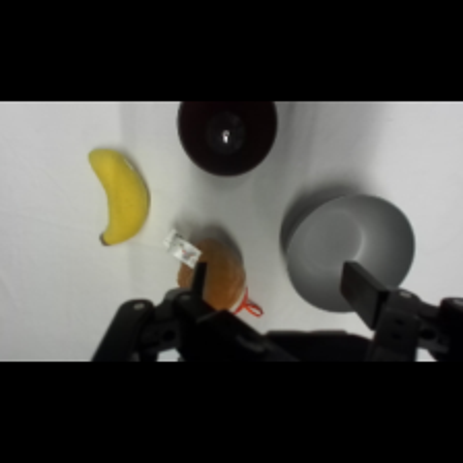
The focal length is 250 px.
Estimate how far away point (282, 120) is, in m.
0.354
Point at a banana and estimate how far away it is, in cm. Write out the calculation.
Position in the image: (127, 195)
Edge pixels: (114, 151), (128, 239)
Size in pixels = sqrt((128 - 114)^2 + (239 - 151)^2) = 89 px
Real size ≈ 12.5 cm
Depth = focal length * real size / size in pixels = 250 * 12.5 / 89 = 35.1 cm
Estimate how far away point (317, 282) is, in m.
0.405
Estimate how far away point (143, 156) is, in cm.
36.6
